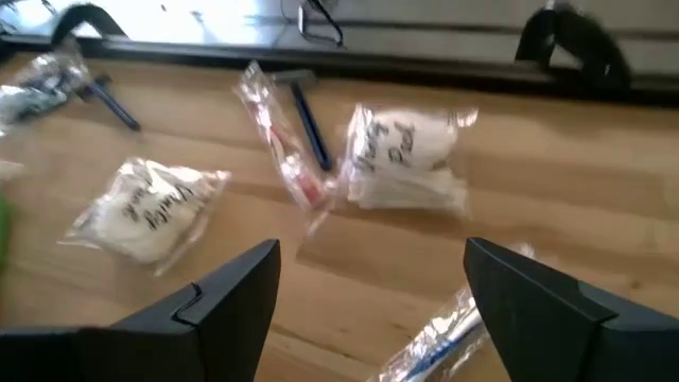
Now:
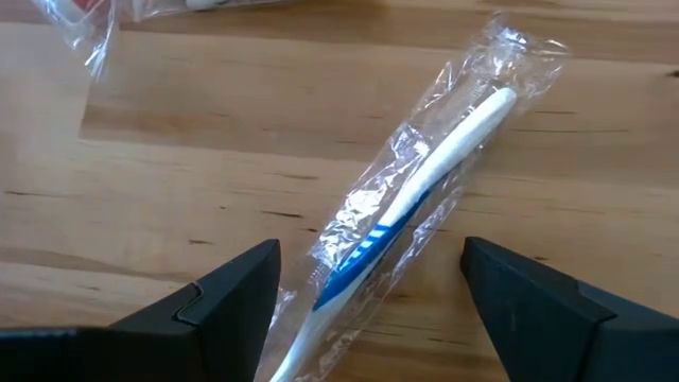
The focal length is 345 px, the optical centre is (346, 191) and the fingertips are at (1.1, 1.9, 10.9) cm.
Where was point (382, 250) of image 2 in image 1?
[445, 354]
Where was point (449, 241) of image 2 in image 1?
[485, 360]
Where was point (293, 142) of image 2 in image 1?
[404, 285]
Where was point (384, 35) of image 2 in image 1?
[457, 235]
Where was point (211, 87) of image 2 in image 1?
[364, 248]
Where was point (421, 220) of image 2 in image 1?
[469, 343]
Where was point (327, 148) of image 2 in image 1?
[422, 290]
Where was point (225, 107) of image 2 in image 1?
[369, 260]
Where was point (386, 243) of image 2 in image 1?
[449, 350]
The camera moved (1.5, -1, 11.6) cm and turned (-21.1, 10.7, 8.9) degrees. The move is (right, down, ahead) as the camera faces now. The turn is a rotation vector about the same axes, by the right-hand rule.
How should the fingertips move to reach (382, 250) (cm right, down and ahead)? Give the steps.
Match in image 1: (445, 354)
Lens distortion: small
Without the rotation = (445, 354) rotated by (21.1, -10.7, -8.9) degrees = (384, 203)
Parallax in y = 203 - 250 = -47 px
Pixels from centre = 203 - 191 = 12 px
Depth = (focal length * move down - pixels from centre * move ahead) / parallax = (345 * (-1) - 12 * 11.6) / (-47) = (-345 - 139.2) / (-47) = -484.2 / (-47) = 10.3 cm
Right of the camera = (x - centre x) * depth / focal length = (382 - 346) * 10.3 / 345 = 1.1 cm
Down from the camera = (y - centre y) * depth / focal length = (250 - 191) * 10.3 / 345 = 1.8 cm
From the fingertips = (right, down, depth) - fingertips = (1.1, 1.8, 10.3) - (1.1, 1.9, 10.9) = (0.0, -0.1, -0.6) cm
If I closed now, would that point be between the fingertips? yes
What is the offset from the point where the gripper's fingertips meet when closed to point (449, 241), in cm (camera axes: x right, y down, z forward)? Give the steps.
Match in image 1: (485, 360)
Lens distortion: small
Without the rotation = (485, 360) rotated by (21.1, -10.7, -8.9) degrees = (417, 201)
Parallax in y = 201 - 241 = -40 px
Pixels from centre = 201 - 191 = 10 px
Depth = (focal length * move down - pixels from centre * move ahead) / parallax = (345 * (-1) - 10 * 11.6) / (-40) = (-345 - 116) / (-40) = -461 / (-40) = 11.5 cm
Right of the camera = (x - centre x) * depth / focal length = (449 - 346) * 11.5 / 345 = 3.4 cm
Down from the camera = (y - centre y) * depth / focal length = (241 - 191) * 11.5 / 345 = 1.7 cm
From the fingertips = (right, down, depth) - fingertips = (3.4, 1.7, 11.5) - (1.1, 1.9, 10.9) = (2.3, -0.2, 0.6) cm
If I closed now, would that point be between the fingertips? maybe
